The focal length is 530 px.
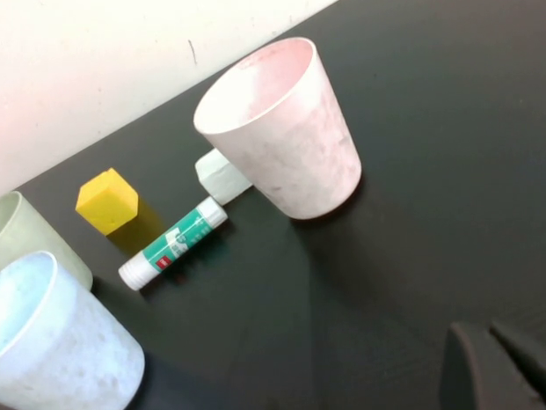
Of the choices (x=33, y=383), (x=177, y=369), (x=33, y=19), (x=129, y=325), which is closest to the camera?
(x=33, y=383)

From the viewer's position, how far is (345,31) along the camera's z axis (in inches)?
16.27

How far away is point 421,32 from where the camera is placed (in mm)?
348

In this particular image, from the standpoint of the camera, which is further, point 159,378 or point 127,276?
point 127,276

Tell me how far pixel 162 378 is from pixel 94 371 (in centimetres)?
3.8

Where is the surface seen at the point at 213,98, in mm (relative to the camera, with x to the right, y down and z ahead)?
(-33, -58, 290)

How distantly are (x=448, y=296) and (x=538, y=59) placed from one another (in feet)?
0.46

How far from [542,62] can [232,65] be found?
366mm

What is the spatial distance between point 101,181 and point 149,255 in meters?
0.11

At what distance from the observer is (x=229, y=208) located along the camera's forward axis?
343 mm

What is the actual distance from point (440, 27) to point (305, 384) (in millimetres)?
240

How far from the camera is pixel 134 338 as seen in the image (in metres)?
0.31

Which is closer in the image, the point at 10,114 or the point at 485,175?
the point at 485,175

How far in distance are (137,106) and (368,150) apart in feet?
1.27

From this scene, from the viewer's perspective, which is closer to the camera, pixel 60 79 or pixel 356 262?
pixel 356 262

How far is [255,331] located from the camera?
25.6 cm

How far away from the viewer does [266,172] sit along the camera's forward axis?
258mm

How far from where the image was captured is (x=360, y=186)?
28.2 cm

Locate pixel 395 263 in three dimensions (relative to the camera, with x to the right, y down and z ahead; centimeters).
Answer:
(5.4, 2.6, 23.6)

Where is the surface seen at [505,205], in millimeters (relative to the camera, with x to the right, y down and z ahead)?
(97, 0, 226)

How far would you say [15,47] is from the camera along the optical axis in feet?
1.88

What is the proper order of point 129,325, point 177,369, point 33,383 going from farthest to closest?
point 129,325 → point 177,369 → point 33,383

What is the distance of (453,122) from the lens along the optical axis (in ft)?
0.90
